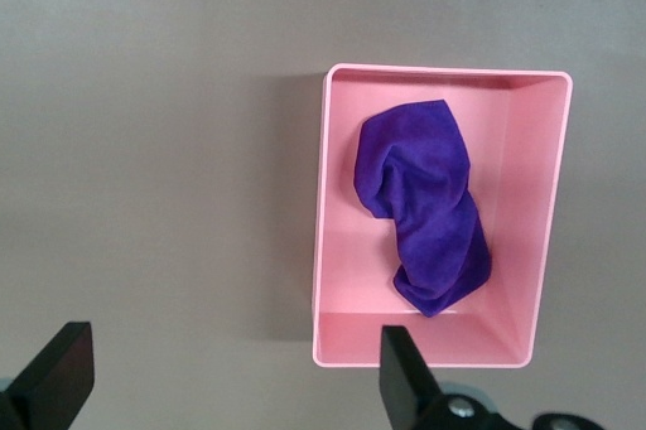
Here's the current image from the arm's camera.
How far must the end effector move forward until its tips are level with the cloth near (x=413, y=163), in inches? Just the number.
15.5

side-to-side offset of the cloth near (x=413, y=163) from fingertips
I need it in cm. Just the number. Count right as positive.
+17.2

